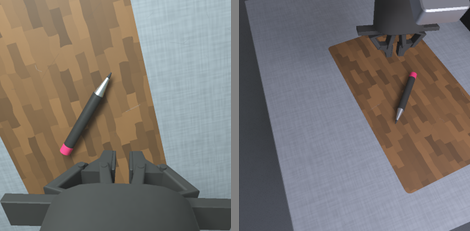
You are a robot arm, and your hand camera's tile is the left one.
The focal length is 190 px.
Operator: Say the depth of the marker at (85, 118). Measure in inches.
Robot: 11.4 inches.
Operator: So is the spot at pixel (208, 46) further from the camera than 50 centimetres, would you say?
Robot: No.
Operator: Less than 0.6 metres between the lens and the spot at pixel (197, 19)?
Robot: Yes.
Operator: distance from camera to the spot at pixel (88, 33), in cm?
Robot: 27.5 centimetres.
